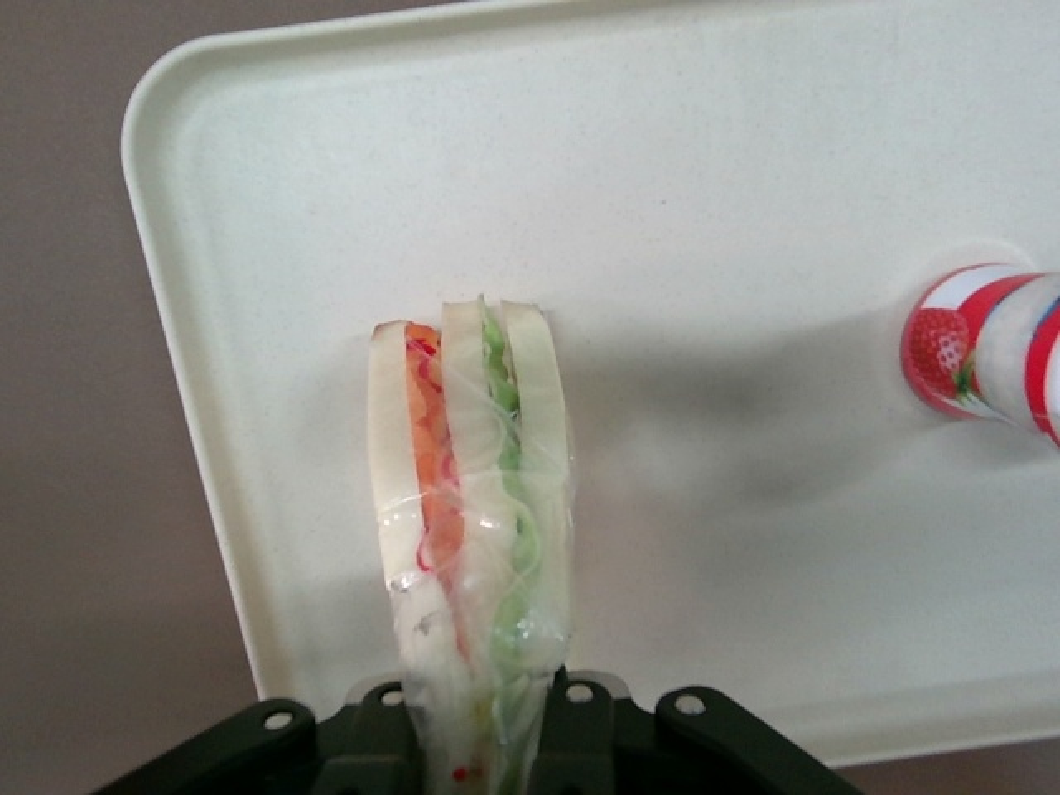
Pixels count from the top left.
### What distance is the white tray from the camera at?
201 mm

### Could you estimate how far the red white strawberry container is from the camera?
175 mm

